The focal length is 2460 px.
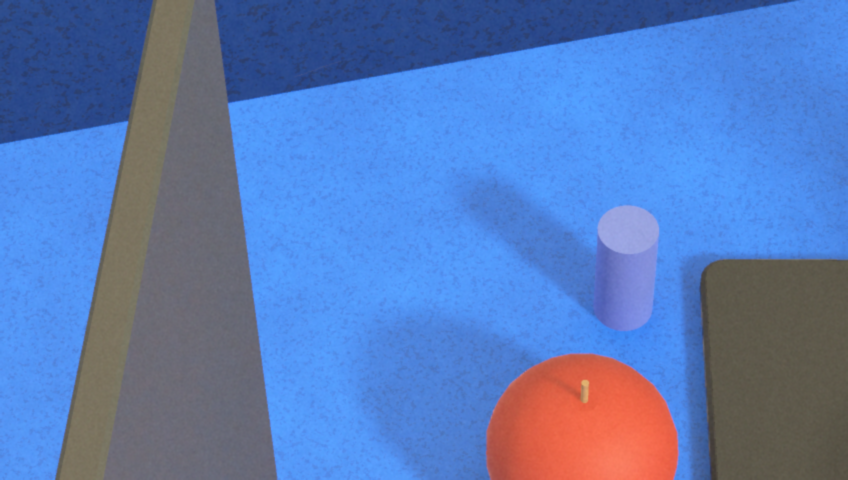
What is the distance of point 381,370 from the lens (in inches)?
35.66

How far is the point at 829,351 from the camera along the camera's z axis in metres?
0.896

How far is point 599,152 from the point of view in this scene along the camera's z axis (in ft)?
3.171

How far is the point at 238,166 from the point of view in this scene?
966mm

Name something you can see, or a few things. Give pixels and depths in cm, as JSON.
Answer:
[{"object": "cylinder", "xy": [625, 267], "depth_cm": 88.3}]

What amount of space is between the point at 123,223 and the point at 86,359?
0.097 feet

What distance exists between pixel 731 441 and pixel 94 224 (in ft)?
0.856

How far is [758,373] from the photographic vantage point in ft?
2.924

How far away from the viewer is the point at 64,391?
2.964 feet

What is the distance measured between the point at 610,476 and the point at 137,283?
0.408 metres

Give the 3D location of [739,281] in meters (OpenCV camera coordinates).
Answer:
(0.118, 0.015, 0.917)

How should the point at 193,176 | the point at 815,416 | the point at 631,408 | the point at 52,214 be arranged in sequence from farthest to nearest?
the point at 52,214 → the point at 815,416 → the point at 631,408 → the point at 193,176

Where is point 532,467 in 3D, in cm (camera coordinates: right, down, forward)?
(3.6, 7.6, 82.0)

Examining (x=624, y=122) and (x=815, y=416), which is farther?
(x=624, y=122)

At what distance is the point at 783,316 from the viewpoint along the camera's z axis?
90.6 cm

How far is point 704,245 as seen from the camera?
0.938 metres

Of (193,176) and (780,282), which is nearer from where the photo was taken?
(193,176)

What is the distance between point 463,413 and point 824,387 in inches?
5.15
